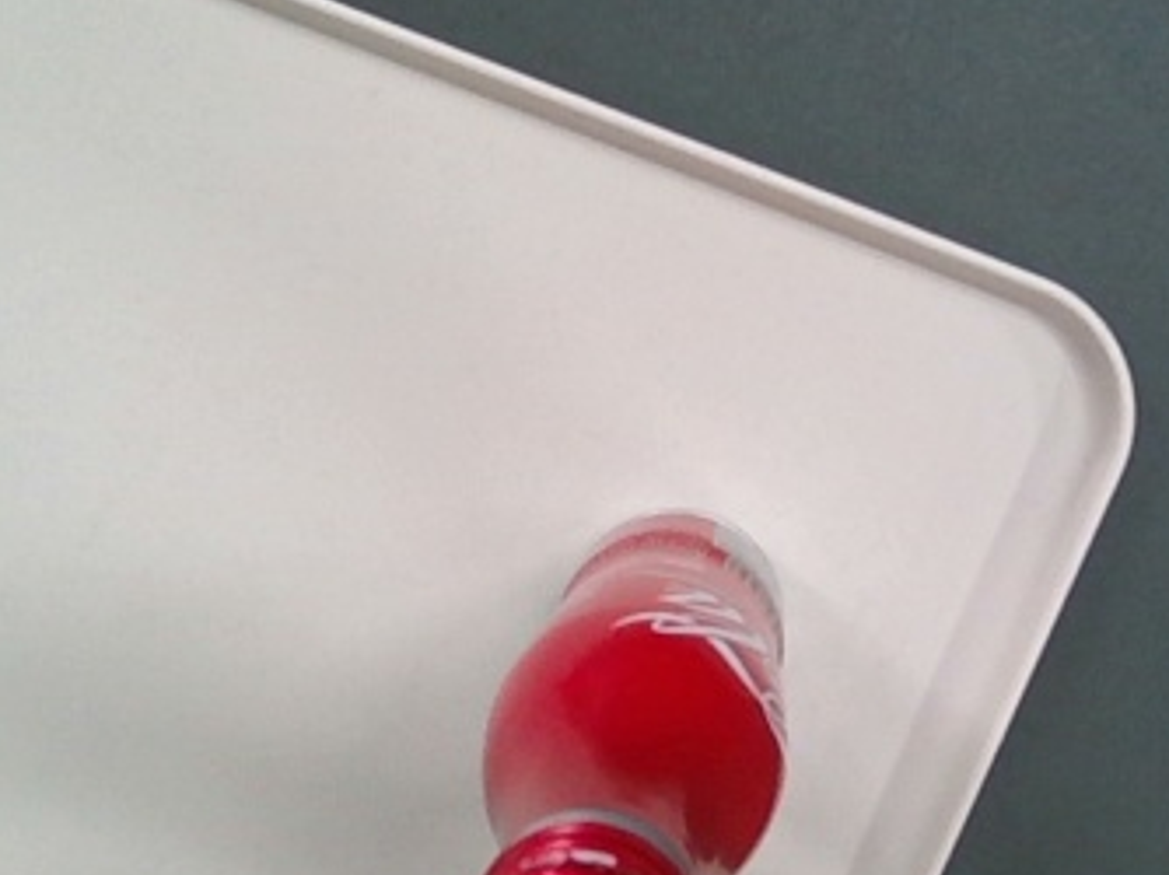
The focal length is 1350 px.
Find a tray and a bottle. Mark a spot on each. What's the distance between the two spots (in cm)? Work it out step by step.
Tray: pixel (110, 369), depth ≈ 32.5 cm
Bottle: pixel (638, 719), depth ≈ 19.7 cm
Gap across the image ≈ 14.7 cm
Depth gap = 32.5 − 19.7 = 12.8 cm
Total distance = √(gap across the image² + depth gap²) = √(14.7² + 12.8²) = 19.5 cm
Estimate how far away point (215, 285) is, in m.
0.320
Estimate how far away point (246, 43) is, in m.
0.311
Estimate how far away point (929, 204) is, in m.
0.311
